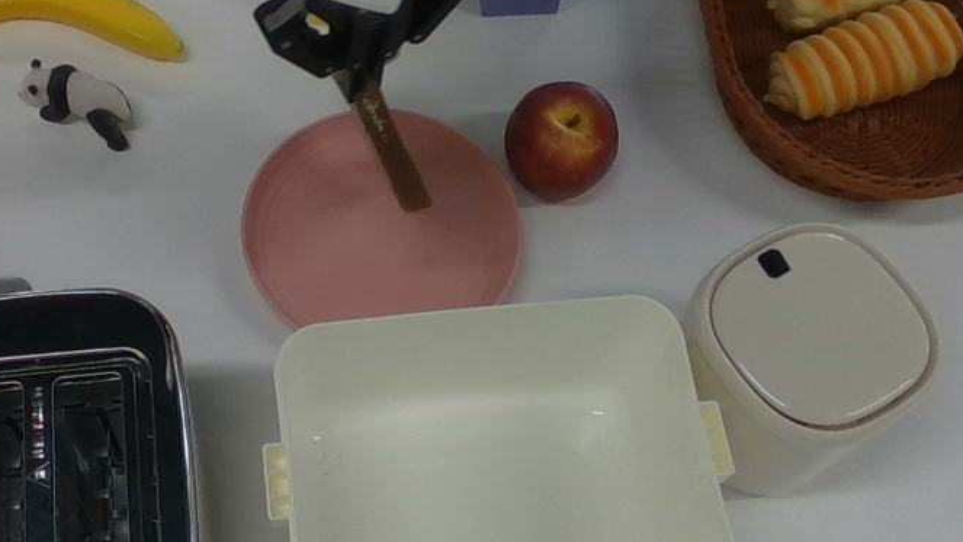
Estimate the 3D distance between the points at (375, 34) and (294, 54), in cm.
6.4
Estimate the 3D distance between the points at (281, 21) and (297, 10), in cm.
1.0
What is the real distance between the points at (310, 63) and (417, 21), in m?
0.068
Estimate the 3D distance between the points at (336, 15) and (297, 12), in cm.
2.2
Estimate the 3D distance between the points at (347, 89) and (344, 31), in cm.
5.9
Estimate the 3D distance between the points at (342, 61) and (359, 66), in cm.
1.1
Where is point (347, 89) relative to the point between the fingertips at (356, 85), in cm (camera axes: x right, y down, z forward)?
-0.5, 0.5, -1.4
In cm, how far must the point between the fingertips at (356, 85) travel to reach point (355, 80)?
2.7
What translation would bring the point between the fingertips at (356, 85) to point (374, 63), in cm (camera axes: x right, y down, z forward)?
1.0, -0.8, -3.1
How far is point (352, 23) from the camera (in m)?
0.694
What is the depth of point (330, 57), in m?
0.728
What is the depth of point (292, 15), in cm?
68.7
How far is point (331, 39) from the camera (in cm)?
73.6
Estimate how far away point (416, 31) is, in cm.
73.9
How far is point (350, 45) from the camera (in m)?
0.713
